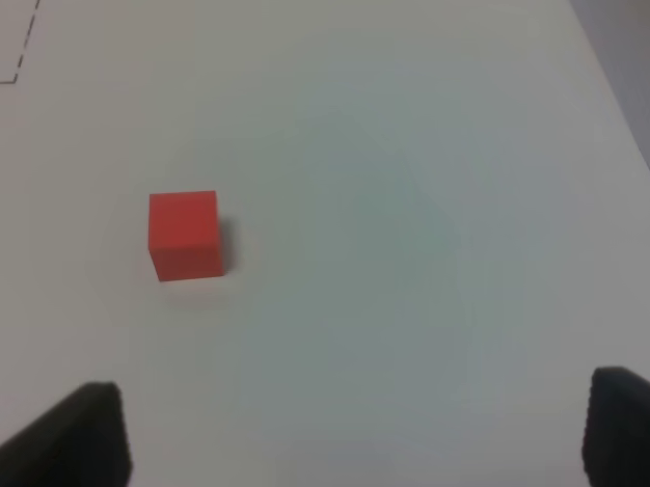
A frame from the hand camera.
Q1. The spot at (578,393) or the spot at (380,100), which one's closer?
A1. spot at (578,393)

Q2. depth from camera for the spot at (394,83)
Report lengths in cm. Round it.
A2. 53

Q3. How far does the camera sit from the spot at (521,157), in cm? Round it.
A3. 49

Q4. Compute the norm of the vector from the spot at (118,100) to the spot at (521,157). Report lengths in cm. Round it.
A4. 31

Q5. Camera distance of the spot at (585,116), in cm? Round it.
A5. 52

